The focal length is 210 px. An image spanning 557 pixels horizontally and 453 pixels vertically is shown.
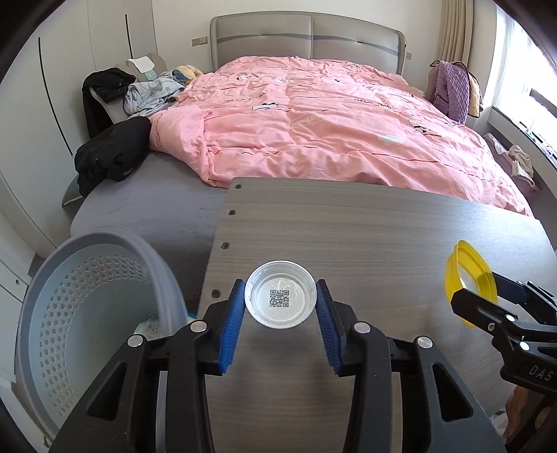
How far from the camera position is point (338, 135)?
507 mm

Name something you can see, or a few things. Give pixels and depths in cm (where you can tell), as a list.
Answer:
- pink-covered bed (331, 132): 51.7 cm
- grey table (383, 237): 20.4 cm
- perforated basket (87, 279)

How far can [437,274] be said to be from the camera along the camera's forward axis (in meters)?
0.176

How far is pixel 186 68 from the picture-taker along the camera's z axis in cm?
110.2

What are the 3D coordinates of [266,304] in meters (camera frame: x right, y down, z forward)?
(-0.008, 0.037, 0.117)

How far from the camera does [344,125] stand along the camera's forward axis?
510 mm

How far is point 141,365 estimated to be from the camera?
5.2 centimetres

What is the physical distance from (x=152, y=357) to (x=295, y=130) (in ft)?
1.975

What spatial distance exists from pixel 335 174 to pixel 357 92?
79.2 centimetres

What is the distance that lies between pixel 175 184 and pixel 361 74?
169.4cm

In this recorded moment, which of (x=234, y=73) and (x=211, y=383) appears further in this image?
(x=234, y=73)

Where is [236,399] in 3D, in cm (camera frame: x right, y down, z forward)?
(-3.1, 11.5, 11.9)

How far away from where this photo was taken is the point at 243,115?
576 millimetres

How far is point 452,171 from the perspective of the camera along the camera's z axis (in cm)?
41.5

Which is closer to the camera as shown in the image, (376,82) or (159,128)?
(159,128)

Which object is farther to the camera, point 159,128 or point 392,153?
point 159,128

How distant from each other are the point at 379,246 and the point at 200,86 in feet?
4.270

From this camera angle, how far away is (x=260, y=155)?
0.466 metres
